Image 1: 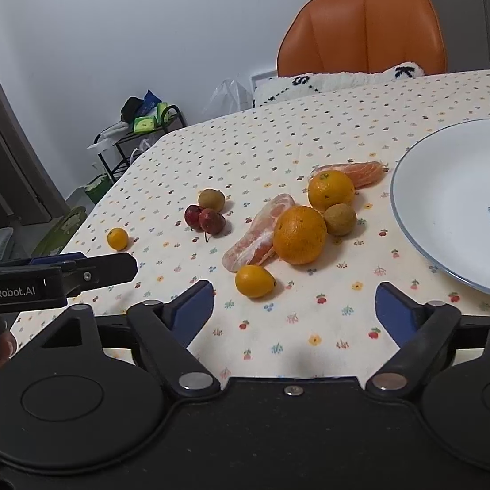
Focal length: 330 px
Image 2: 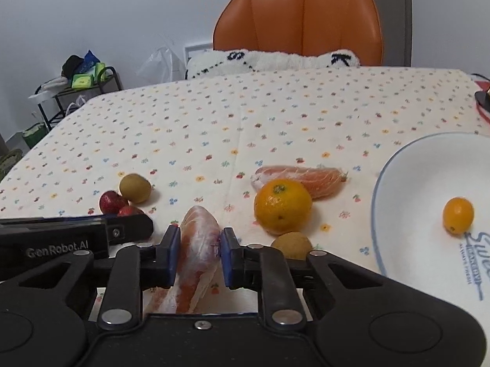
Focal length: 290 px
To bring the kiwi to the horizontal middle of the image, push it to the right.
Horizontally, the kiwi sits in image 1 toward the right.
